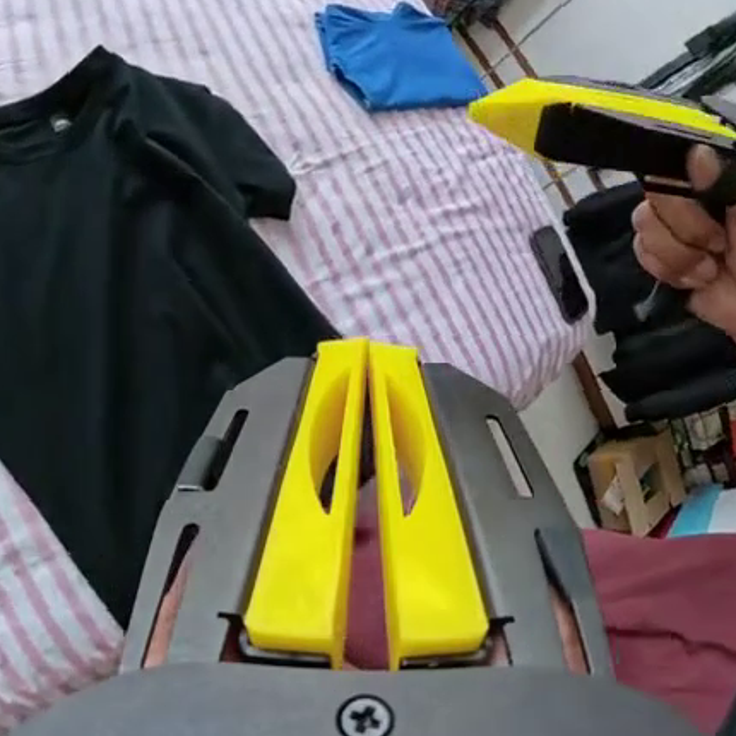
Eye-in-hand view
So how far away from us is the surface at (589,225) in this picture? Measure in meters.

1.70 metres

Do you think the surface at (565,278) or the surface at (2,704) is closer to the camera?

the surface at (2,704)

I wonder if the surface at (317,189) is further away from the camera than the surface at (664,404).

no

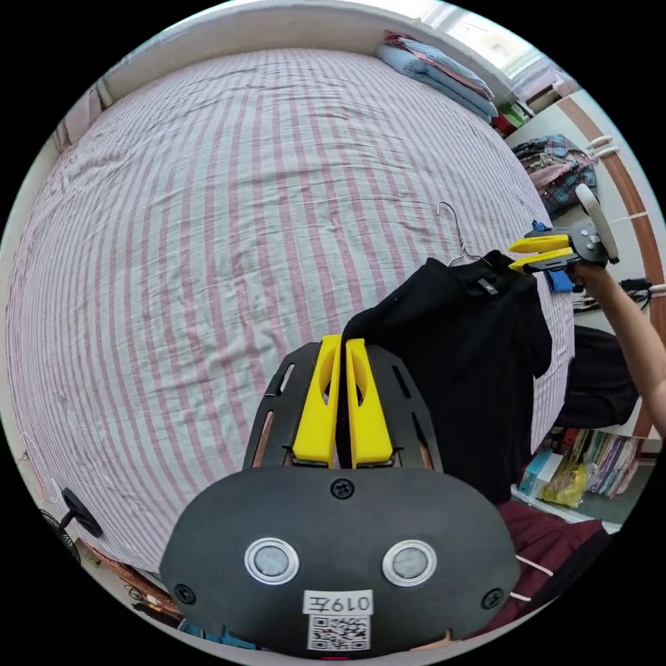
So how far away from us is the surface at (187,357) in this picture? Measure in meters.

0.24 metres

Do you think the surface at (202,368) or the surface at (312,192) is closer to the camera?

the surface at (202,368)

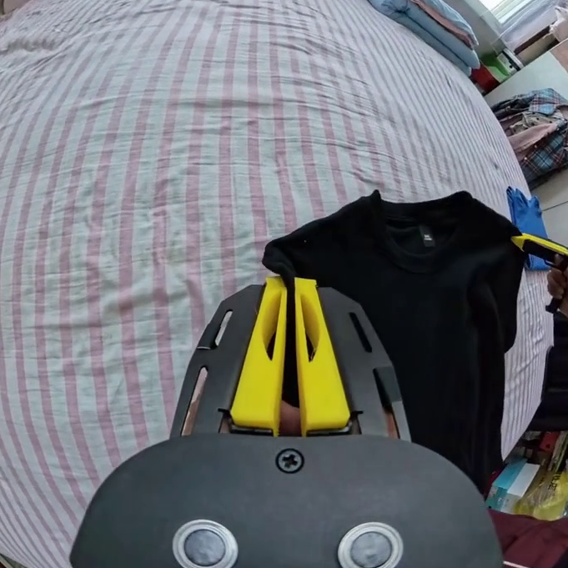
So how far away from us is the surface at (386,157) in this picture? Measure in meters.

0.38 metres

Do you think the surface at (394,92) or the surface at (174,94) is closer to the camera?

the surface at (174,94)

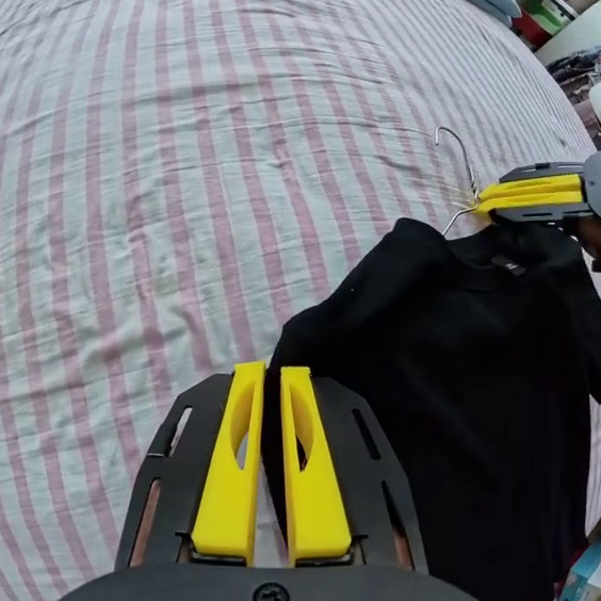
So how far away from us is the surface at (52,191) in this picture? Measure in meters.

0.25 metres

Do you think the surface at (68,367) or the surface at (93,236) is closer to the camera?

the surface at (68,367)

